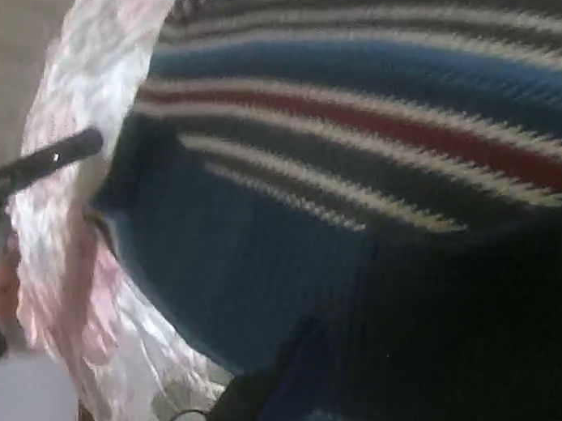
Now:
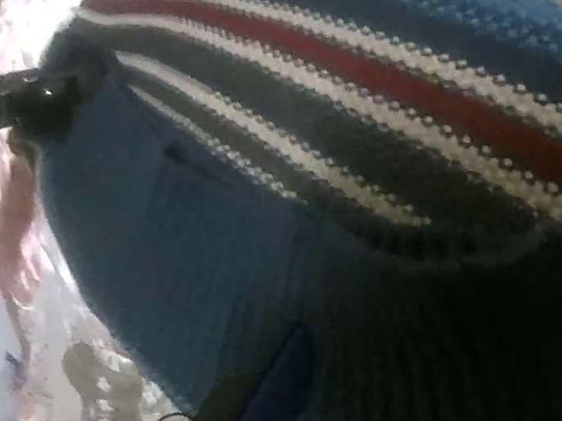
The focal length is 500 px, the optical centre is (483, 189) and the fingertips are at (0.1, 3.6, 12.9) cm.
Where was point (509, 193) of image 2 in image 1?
[519, 199]
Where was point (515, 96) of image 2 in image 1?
[515, 135]
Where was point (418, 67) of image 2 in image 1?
[446, 124]
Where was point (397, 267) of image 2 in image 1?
[442, 256]
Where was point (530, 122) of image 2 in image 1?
[527, 150]
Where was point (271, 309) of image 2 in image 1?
[354, 316]
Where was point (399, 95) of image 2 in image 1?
[436, 145]
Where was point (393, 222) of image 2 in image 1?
[441, 232]
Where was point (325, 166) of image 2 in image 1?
[386, 202]
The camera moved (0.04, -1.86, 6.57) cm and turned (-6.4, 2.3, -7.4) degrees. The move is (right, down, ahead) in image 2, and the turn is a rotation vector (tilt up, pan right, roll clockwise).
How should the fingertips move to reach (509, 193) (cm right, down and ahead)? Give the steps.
Same point in image 1: (519, 199)
Lens distortion: small
With the camera's turn undone = (519, 199) rotated by (6.4, -2.3, 7.4) degrees = (501, 146)
Disparity in y = 146 − 193 = -47 px
Pixels from centre = 146 − 189 = -43 px
Depth = (focal length × move down − pixels from centre × move ahead) / disparity = (500 × (-1.86) − (-43) × 6.57) / (-47) = (-930 − (-282.51)) / (-47) = -647.49 / (-47) = 13.8 cm
Right of the camera = (x − centre x) × depth / focal length = (509 − 483) × 13.8 / 500 = 0.7 cm
Down from the camera = (y − centre y) × depth / focal length = (193 − 189) × 13.8 / 500 = 0.1 cm
Offset = (right, down, depth) − fingertips = (0.7, 0.1, 13.8) − (0.1, 3.6, 12.9) = (0.6, -3.5, 0.9) cm
Between the fingers? no
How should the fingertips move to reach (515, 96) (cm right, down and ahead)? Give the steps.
Same point in image 1: (515, 135)
Lens distortion: small
With the camera's turn undone = (515, 135) rotated by (6.4, -2.3, 7.4) degrees = (506, 81)
Disparity in y = 81 − 96 = -15 px
Pixels from centre = 81 − 189 = -108 px
Depth = (focal length × move down − pixels from centre × move ahead) / disparity = (500 × (-1.86) − (-108) × 6.57) / (-15) = (-930 − (-709.56)) / (-15) = -220.44 / (-15) = 14.7 cm
Right of the camera = (x − centre x) × depth / focal length = (515 − 483) × 14.7 / 500 = 0.9 cm
Down from the camera = (y − centre y) × depth / focal length = (96 − 189) × 14.7 / 500 = -2.7 cm
Offset = (right, down, depth) − fingertips = (0.9, -2.7, 14.7) − (0.1, 3.6, 12.9) = (0.8, -6.3, 1.8) cm
Between the fingers? no
